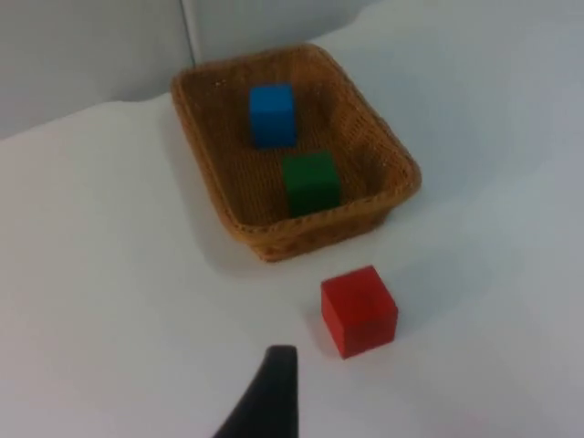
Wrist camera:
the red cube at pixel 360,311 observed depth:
18 in
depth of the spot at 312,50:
27 in
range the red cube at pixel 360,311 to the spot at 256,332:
4 in
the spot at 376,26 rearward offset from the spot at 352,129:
9 in
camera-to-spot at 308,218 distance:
19 in
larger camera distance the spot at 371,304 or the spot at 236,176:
The spot at 236,176
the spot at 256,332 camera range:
20 in
